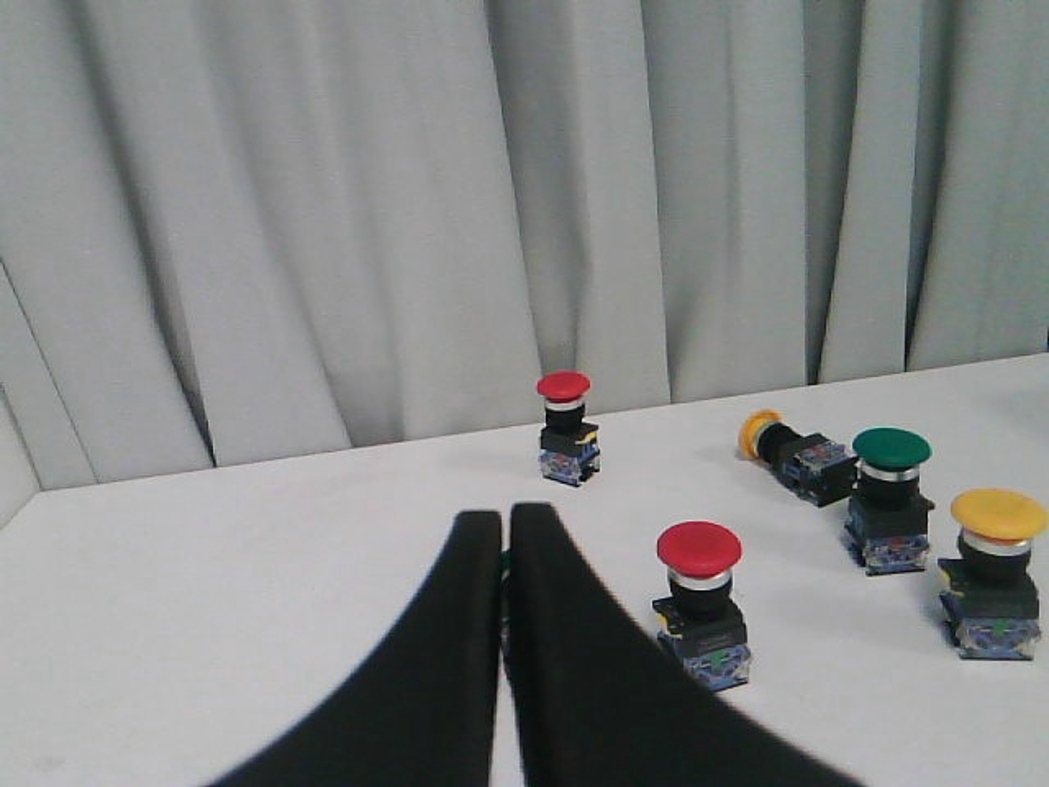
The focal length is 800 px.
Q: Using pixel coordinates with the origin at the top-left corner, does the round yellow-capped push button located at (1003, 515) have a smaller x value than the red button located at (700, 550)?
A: no
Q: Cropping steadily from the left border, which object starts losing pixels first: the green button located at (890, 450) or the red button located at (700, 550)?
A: the red button
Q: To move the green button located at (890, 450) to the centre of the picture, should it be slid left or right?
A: left
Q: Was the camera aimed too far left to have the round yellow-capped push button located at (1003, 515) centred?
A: yes
